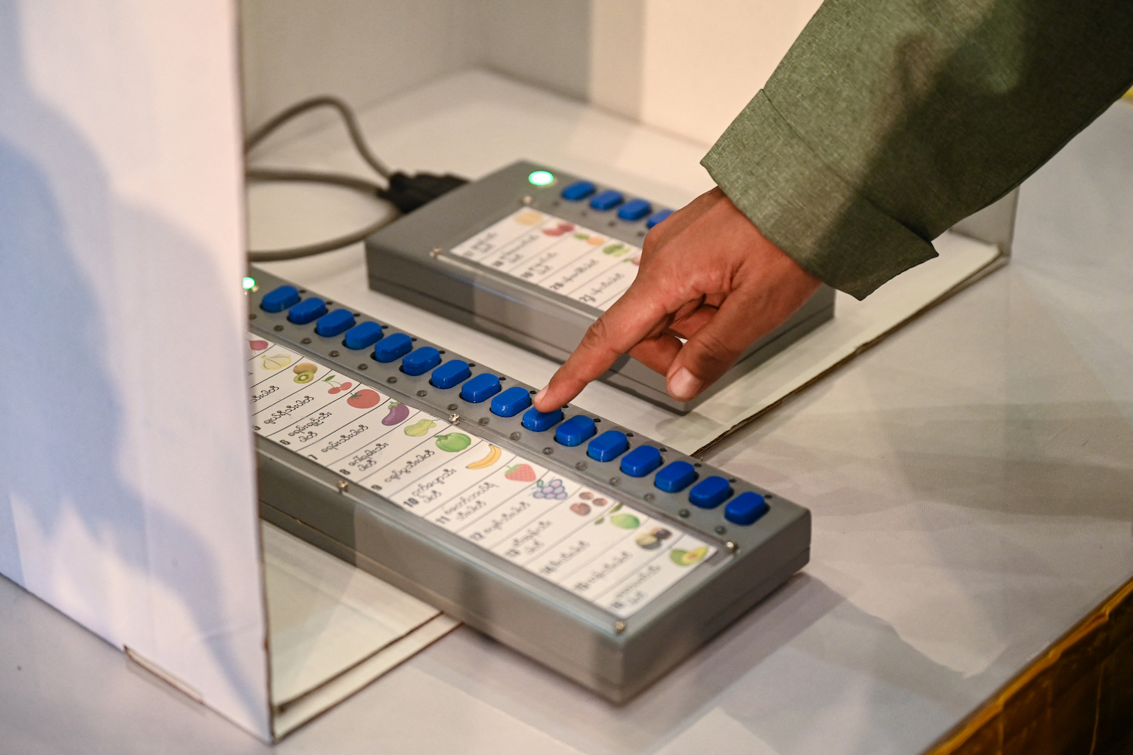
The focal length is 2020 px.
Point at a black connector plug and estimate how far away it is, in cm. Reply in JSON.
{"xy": [418, 189], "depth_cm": 127.8}
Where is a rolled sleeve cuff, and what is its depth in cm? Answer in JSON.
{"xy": [809, 205], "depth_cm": 95.5}
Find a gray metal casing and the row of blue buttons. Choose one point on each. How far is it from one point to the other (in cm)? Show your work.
Gray metal casing: pixel (498, 578), depth ≈ 90.1 cm
Row of blue buttons: pixel (516, 404), depth ≈ 100.3 cm
Gap in the image plane ≈ 7.7 cm
Depth gap = 100.3 − 90.1 = 10.2 cm
Distance = √(gap in the image plane² + depth gap²) = √(7.7² + 10.2²) = 12.8 cm
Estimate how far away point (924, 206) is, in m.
0.958
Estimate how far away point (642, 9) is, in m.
1.375
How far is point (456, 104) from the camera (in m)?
1.458
